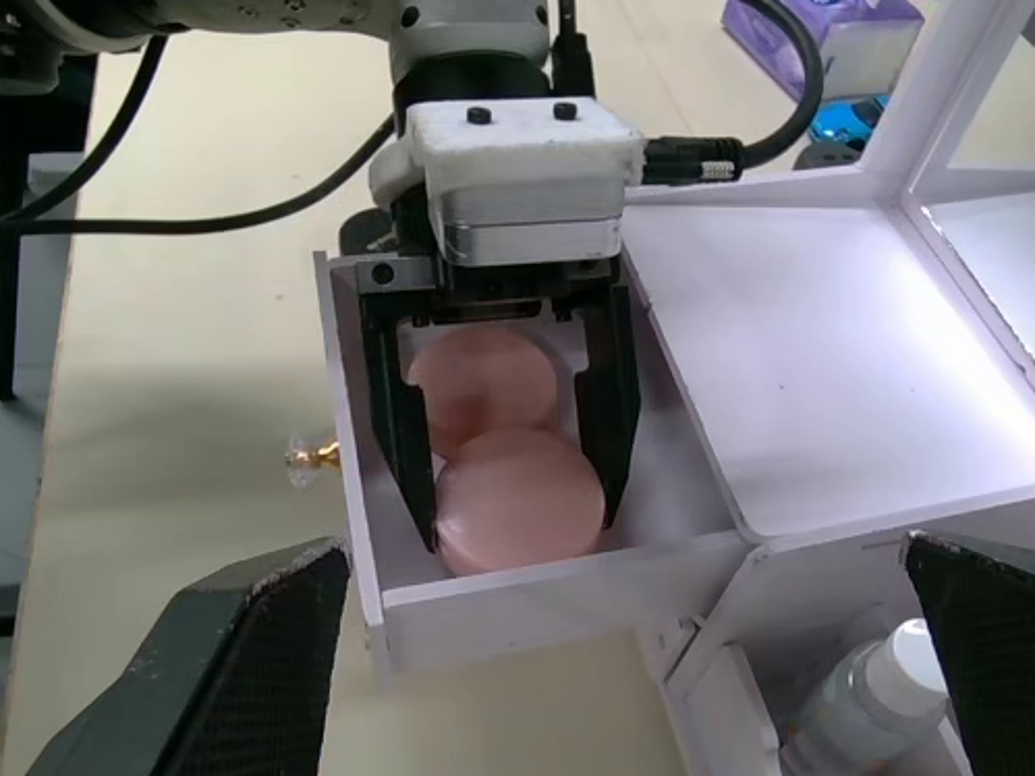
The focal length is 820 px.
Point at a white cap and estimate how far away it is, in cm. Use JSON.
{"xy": [903, 675], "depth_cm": 22.2}
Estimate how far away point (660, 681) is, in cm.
31.1
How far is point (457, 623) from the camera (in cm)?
22.6
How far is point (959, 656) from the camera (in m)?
0.09
